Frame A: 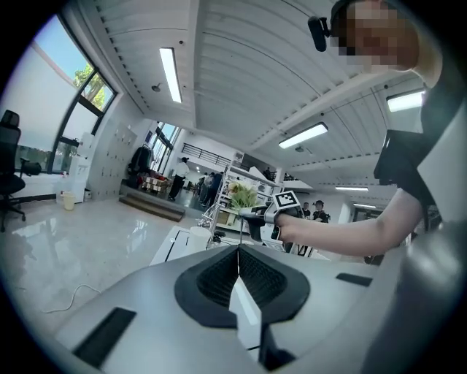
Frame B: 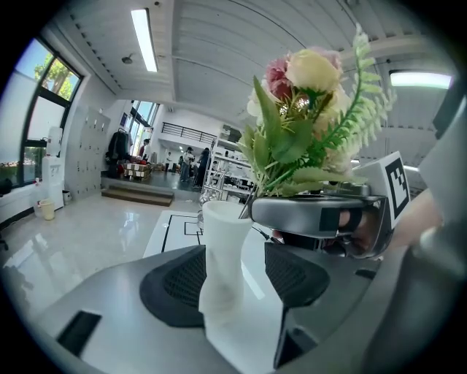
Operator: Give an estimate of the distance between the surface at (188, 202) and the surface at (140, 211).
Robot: 1.27 m
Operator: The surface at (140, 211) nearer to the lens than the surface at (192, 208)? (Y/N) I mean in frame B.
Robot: Y
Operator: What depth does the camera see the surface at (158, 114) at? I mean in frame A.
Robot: 2.74 m
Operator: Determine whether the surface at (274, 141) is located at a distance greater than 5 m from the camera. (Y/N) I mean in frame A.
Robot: N
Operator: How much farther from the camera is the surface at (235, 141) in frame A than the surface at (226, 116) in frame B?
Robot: 0.55 m
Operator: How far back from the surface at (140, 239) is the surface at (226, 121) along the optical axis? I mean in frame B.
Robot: 1.88 m
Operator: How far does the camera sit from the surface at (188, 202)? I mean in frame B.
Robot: 2.91 m
